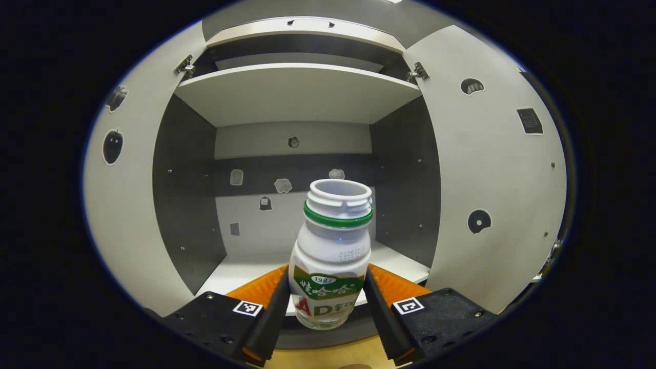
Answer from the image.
What's the depth of point <413, 232> in this frame? No need to be exact.
Answer: 34 centimetres.
Point <455, 205> from point <274, 86>, distance? No need to be exact.
Answer: 43 centimetres.
Determine whether point <401, 263> or point <274, 86> is closer to the camera.
Answer: Point <274, 86>.
Calculate the distance from point <204, 199> to point <289, 82>. No need to be exact.
Answer: 37 centimetres.
Point <413, 232> is how far from point <299, 85>? No need to be exact.
Answer: 45 centimetres.
What's the range from the camera to point <455, 205>? No need to be exact.
Answer: 22 centimetres.
Distance of point <204, 199> from the lens? No need to be exact.
Answer: 33 centimetres.
Checking: how far is point <299, 85> from my camera right now? No need to be exact.
Answer: 27 centimetres.
